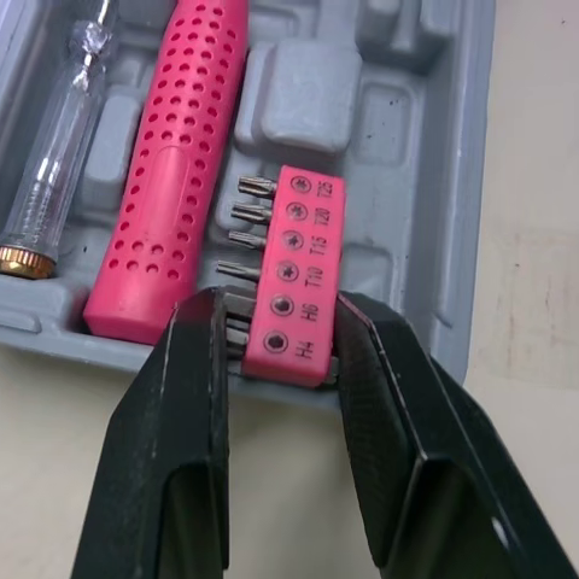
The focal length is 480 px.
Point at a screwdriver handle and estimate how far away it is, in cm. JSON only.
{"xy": [148, 272], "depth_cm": 10.3}
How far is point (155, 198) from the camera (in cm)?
10.7
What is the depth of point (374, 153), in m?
0.129
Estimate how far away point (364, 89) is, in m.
0.135
